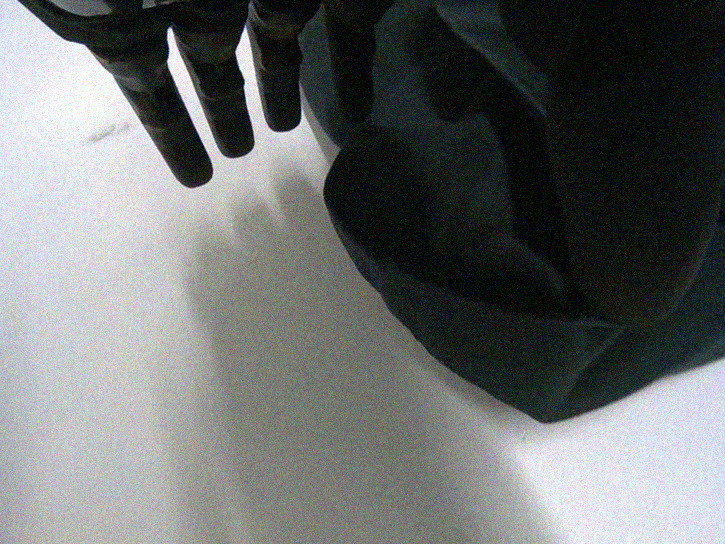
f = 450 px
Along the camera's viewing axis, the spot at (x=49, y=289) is 0.210m out.
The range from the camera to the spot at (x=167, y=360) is 0.189m.
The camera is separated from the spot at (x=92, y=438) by 0.178m.
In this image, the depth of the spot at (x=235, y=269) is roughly 0.204m.
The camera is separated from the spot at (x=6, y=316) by 0.205m.
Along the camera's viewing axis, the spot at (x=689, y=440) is 0.157m out.
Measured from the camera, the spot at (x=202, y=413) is 0.178m away.
